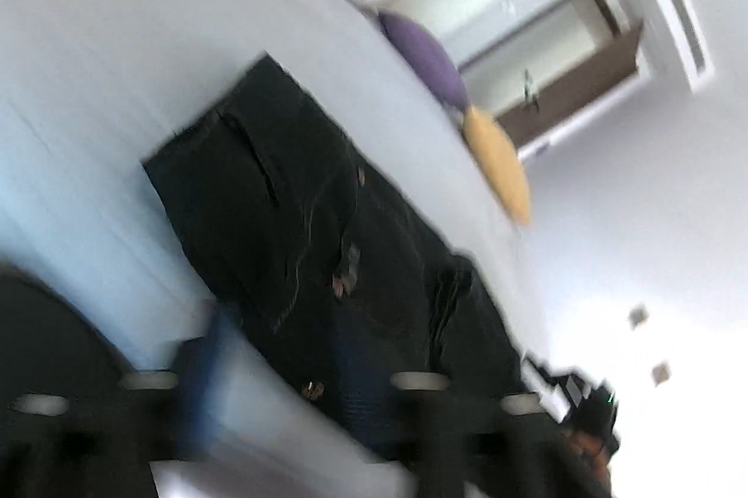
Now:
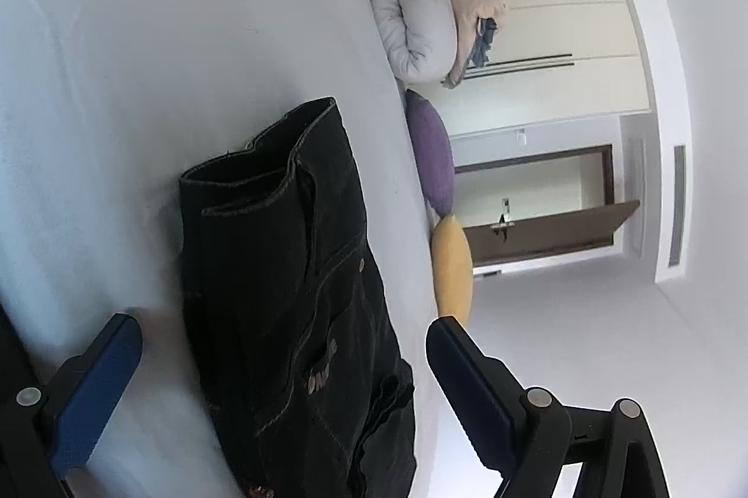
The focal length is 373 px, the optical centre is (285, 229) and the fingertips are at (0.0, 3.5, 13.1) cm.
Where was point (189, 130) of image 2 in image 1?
[136, 126]
